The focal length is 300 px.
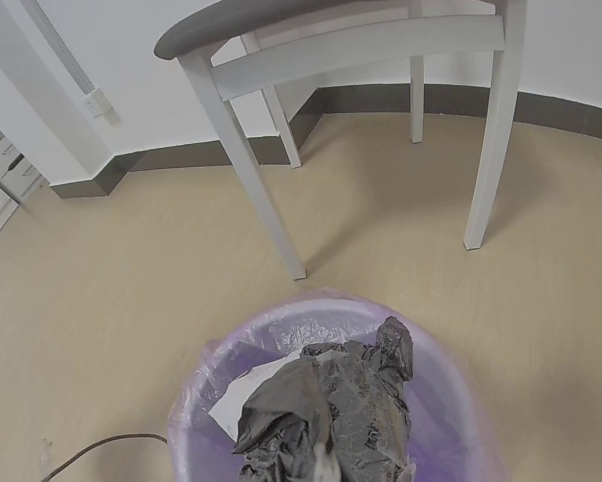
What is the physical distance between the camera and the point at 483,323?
16.30 inches

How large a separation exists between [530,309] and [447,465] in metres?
0.383

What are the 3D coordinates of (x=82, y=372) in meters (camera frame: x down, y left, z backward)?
(0.293, 0.537, -0.570)

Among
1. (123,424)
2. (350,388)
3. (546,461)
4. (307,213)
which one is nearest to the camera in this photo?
(350,388)

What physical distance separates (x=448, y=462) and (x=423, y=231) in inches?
18.41

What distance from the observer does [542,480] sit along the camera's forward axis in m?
0.241

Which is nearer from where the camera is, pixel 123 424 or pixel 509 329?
pixel 509 329

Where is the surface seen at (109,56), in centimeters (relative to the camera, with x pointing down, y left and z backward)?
(-56.1, 54.6, -72.5)

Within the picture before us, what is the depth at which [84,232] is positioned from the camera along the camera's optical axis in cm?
99.2

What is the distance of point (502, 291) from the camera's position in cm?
44.0

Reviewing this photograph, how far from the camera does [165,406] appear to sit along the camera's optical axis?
0.462m

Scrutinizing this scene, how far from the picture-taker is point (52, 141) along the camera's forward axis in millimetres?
943

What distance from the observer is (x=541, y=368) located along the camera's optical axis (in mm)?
341

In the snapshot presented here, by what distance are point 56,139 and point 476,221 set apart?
4.429 ft

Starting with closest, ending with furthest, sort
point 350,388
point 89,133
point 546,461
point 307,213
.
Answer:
point 350,388 → point 546,461 → point 307,213 → point 89,133

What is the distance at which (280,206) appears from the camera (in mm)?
731

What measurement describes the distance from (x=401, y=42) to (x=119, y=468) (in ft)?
2.517

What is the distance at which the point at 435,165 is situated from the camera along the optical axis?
682 mm

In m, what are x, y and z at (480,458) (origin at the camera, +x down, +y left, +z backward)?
(0.133, -0.117, -0.138)

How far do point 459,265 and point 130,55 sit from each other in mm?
957

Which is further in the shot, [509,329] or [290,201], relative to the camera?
[290,201]

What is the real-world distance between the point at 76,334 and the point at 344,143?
2.962 ft

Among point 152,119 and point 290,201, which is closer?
point 290,201
